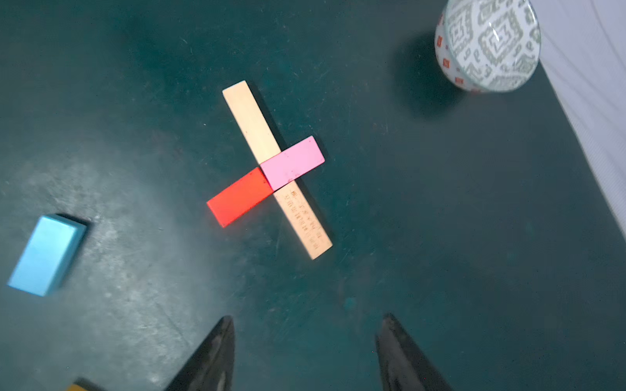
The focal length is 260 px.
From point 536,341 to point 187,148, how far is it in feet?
1.599

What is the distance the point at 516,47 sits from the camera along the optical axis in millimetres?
295

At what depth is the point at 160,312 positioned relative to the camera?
249 mm

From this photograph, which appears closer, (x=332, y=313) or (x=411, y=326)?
(x=332, y=313)

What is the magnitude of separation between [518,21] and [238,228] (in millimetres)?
374

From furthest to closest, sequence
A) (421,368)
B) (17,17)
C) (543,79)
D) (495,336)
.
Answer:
(543,79), (495,336), (17,17), (421,368)

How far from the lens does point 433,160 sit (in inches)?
13.02

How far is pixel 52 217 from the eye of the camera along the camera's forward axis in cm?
21.7

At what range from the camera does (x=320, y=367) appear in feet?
0.953

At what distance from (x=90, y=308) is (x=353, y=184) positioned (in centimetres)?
28.3

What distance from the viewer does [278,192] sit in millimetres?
266

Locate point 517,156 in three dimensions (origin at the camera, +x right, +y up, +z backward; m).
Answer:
(0.273, 0.049, -0.365)

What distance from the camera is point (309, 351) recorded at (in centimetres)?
28.7

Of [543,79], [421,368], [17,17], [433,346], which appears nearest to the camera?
[421,368]

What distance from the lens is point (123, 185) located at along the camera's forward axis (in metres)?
0.241

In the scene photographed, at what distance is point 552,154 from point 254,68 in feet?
1.365

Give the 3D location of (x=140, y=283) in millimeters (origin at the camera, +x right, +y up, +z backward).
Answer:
(-166, -78, -244)

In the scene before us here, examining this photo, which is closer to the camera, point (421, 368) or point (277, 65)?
point (421, 368)

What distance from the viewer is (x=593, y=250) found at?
397 millimetres

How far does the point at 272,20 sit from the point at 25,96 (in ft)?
0.805

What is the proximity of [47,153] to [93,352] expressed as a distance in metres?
0.176

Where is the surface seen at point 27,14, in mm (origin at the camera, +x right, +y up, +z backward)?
(-265, 156, -221)
